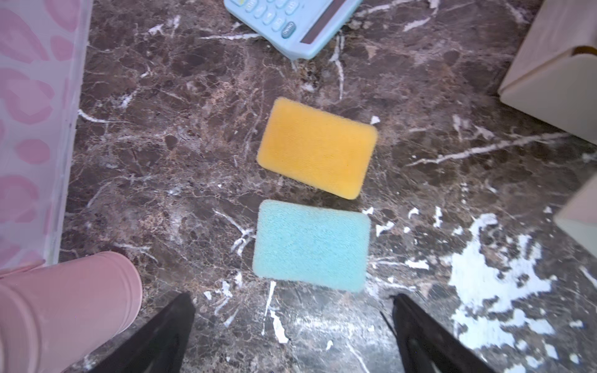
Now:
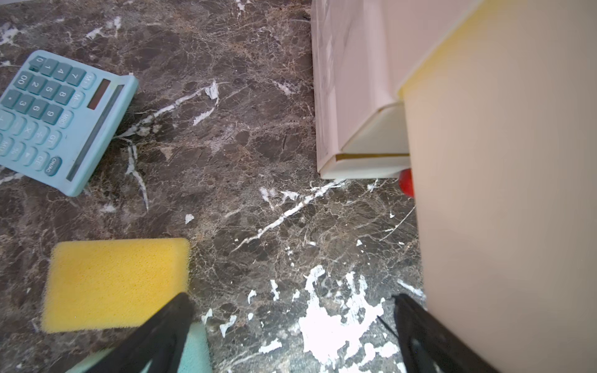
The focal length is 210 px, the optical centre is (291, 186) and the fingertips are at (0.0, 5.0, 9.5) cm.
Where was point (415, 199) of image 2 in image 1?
out of view
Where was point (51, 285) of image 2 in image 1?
[268, 128]
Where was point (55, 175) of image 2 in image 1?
[289, 38]
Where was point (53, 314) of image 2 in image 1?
[265, 151]
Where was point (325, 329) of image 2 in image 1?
[477, 275]
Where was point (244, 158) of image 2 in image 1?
[446, 79]
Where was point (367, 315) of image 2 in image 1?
[529, 283]
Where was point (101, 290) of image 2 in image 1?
[304, 148]
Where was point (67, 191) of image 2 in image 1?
[304, 52]
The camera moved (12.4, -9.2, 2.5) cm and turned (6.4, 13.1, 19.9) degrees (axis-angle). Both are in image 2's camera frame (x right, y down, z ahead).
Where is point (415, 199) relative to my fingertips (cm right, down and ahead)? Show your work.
In image 1: out of view, so can't triangulate
Estimated depth ≈ 9.2 cm
Right of the camera = (x − centre x) × depth ÷ focal length = (415 − 291) × 9.2 ÷ 210 = 5.4 cm
Down from the camera = (y − centre y) × depth ÷ focal length = (199 − 186) × 9.2 ÷ 210 = 0.6 cm
From the fingertips = (right, down, depth) − fingertips = (5.4, 0.6, 9.2) − (0.0, 5.0, 9.5) = (5.4, -4.4, -0.3) cm
Between the fingers? no
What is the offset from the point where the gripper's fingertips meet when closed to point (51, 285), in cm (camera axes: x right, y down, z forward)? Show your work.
In image 1: (268, 128)
Lens distortion: small
Without the rotation = (268, 128) rotated by (-6.4, -13.1, -19.9) degrees = (204, 170)
Parallax in x = 204 − 51 = 153 px
Pixels from centre = 204 − 291 = -87 px
Depth = (focal length × move right − pixels from centre × move ahead) ÷ parallax = (210 × 12.4 − (-87) × 2.5) ÷ 153 = (2604 − (-217.5)) ÷ 153 = 2821.5 ÷ 153 = 18.4 cm
Right of the camera ≈ -21.2 cm
Down from the camera ≈ 8.2 cm
From the fingertips = (right, down, depth) − fingertips = (-21.2, 8.2, 18.4) − (0.0, 5.0, 9.5) = (-21.2, 3.2, 8.9) cm
Between the fingers? no
